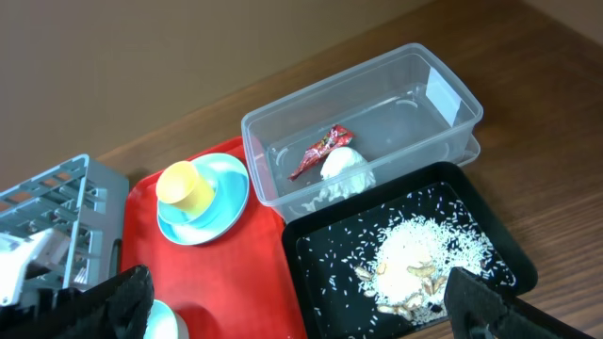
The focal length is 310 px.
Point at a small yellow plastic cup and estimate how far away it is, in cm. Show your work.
Location: (183, 189)
Edges: (164, 170), (203, 209)
Apparent size = sqrt((203 - 164)**2 + (209 - 170)**2) = 55 px
Physical size ~ 9.1 cm
Depth = focal length * physical size / apparent size = 310 * 9.1 / 55 = 51.3 cm
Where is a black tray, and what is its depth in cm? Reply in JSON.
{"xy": [342, 321], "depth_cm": 39.1}
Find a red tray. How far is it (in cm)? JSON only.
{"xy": [220, 279], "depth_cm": 47.2}
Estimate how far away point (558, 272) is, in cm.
35.4
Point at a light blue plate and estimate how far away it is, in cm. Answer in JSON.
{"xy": [195, 232], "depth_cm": 52.1}
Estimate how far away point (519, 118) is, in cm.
47.3
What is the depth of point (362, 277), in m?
0.412
